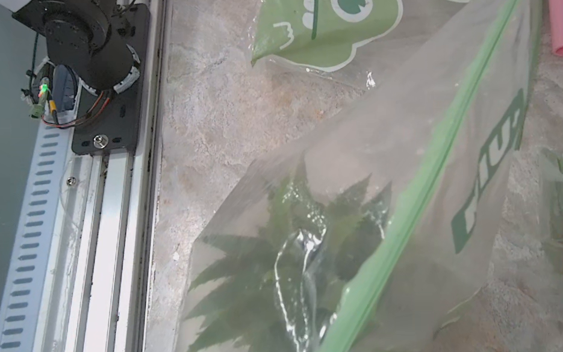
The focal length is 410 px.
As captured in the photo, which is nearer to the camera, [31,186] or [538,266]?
[538,266]

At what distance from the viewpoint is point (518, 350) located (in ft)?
1.127

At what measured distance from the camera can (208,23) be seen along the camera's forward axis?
539 millimetres

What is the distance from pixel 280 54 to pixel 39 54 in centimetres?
34.3

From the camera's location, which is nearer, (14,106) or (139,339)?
(139,339)

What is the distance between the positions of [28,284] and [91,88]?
0.676 feet

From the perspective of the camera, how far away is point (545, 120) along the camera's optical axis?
16.36 inches

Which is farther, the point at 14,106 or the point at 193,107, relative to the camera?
the point at 14,106

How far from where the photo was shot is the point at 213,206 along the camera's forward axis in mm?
440

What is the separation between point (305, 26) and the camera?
1.348 ft

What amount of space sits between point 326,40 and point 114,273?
1.015ft

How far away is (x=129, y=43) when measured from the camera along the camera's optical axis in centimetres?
52.8

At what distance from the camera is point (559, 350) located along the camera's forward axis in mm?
338

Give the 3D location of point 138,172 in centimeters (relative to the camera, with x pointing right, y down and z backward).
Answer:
(-15.5, -0.5, -46.7)

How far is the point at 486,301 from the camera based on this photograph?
361mm

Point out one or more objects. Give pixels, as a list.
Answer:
- green zip strip (451,121)

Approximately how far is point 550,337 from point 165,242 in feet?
1.224

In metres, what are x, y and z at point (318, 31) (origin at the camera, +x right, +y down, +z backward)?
(0.040, -0.140, -0.412)
